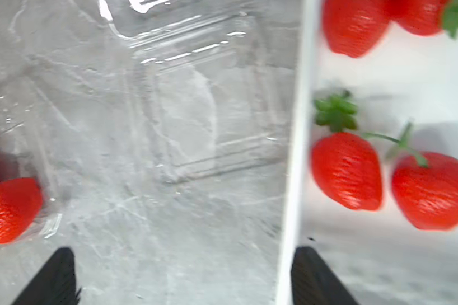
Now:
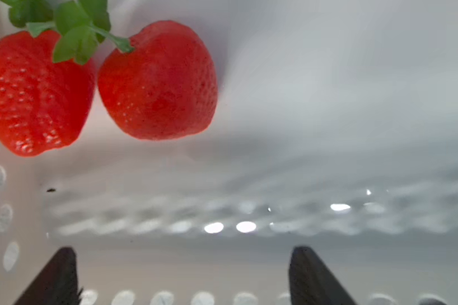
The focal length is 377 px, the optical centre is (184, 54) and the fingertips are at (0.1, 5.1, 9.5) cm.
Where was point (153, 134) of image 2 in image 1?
[423, 223]
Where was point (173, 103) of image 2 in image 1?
[448, 207]
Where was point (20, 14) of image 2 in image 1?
[325, 118]
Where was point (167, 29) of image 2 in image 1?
[450, 160]
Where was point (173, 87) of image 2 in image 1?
[451, 197]
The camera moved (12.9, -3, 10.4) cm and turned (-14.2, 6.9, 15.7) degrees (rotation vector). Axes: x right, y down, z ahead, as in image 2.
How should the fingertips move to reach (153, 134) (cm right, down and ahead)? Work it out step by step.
Match in image 1: (423, 223)
Lens distortion: small
With the camera's turn undone = (423, 223) rotated by (14.2, -6.9, -15.7) degrees = (373, 59)
Shift in x = 373 - 153 = 220 px
Pixels from centre = 373 - 184 = 189 px
Depth = (focal length * move right - pixels from centre * move ahead) / shift = (377 * 12.9 - 189 * 10.4) / 220 = (4863.3 - 1965.6) / 220 = 2897.7 / 220 = 13.2 cm
Right of the camera ≈ -1.1 cm
Down from the camera ≈ 2.6 cm
Offset = (right, down, depth) - fingertips = (-1.1, 2.6, 13.2) - (0.1, 5.1, 9.5) = (-1.2, -2.5, 3.7) cm
Would the fingertips close on that exact spot? no
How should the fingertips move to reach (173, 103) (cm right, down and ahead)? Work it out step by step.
Match in image 1: (448, 207)
Lens distortion: small
With the camera's turn undone = (448, 207) rotated by (14.2, -6.9, -15.7) degrees = (392, 39)
Shift in x = 392 - 173 = 219 px
Pixels from centre = 392 - 184 = 208 px
Depth = (focal length * move right - pixels from centre * move ahead) / shift = (377 * 12.9 - 208 * 10.4) / 219 = (4863.3 - 2163.2) / 219 = 2700.1 / 219 = 12.3 cm
Right of the camera = (x - centre x) * depth / focal length = (173 - 184) * 12.3 / 377 = -0.4 cm
Down from the camera = (y - centre y) * depth / focal length = (103 - 54) * 12.3 / 377 = 1.6 cm
Offset = (right, down, depth) - fingertips = (-0.4, 1.6, 12.3) - (0.1, 5.1, 9.5) = (-0.5, -3.5, 2.8) cm
Would the fingertips close on that exact spot? no
